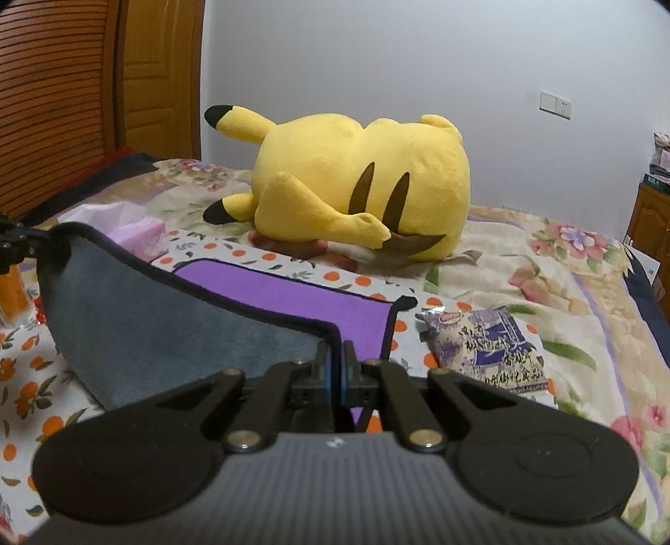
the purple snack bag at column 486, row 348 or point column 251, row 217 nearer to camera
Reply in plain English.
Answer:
Looking at the purple snack bag at column 486, row 348 and point column 251, row 217, the camera sits closer to the purple snack bag at column 486, row 348.
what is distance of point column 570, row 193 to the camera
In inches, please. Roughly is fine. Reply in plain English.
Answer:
The distance between the lens and point column 570, row 193 is 45 in.
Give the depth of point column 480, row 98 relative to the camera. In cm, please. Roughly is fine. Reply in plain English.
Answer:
Point column 480, row 98 lies at roughly 113 cm from the camera.
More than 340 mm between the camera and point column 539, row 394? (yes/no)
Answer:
no
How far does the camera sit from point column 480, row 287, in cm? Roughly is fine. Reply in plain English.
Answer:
Point column 480, row 287 is at a depth of 44 cm.
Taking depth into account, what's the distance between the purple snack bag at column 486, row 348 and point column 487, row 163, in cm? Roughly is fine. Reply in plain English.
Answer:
The distance of the purple snack bag at column 486, row 348 from point column 487, row 163 is about 129 cm.
